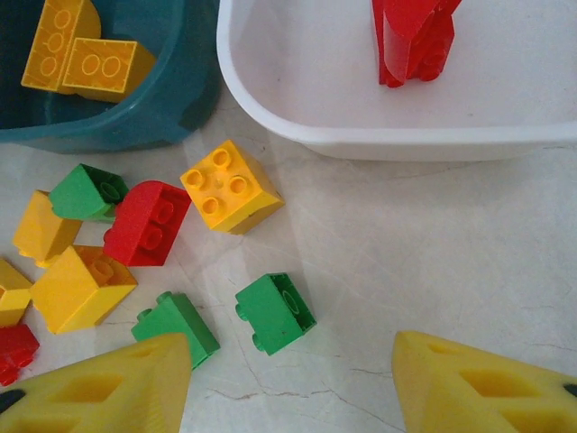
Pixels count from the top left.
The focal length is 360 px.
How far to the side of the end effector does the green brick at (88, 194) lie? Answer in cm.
11.0 cm to the left
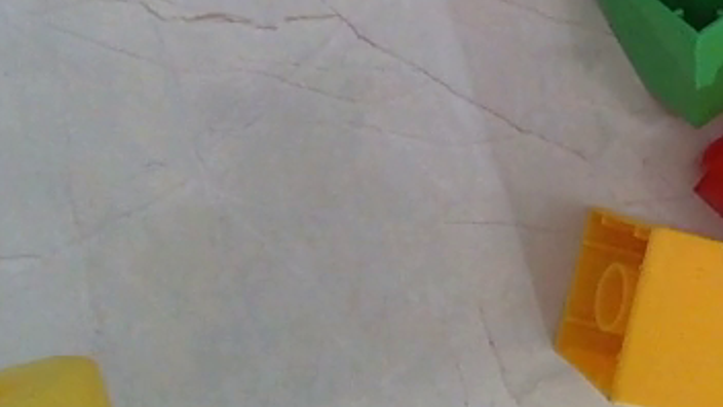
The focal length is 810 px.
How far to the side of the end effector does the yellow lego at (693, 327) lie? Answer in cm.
3.9 cm to the right
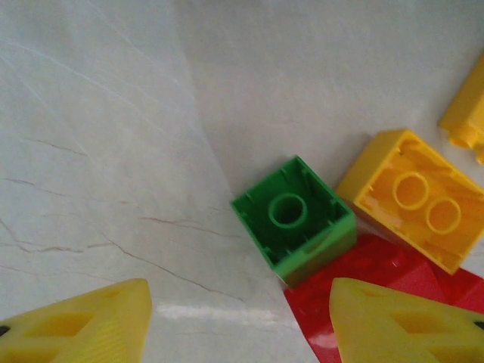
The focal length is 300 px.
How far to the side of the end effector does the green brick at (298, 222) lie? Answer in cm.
2.0 cm to the right
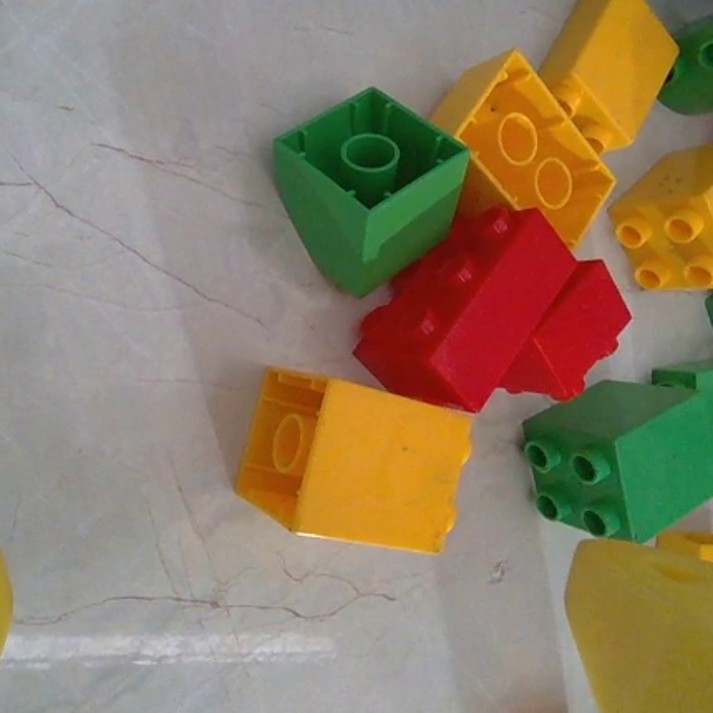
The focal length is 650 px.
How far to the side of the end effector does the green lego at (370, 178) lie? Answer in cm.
1.9 cm to the right
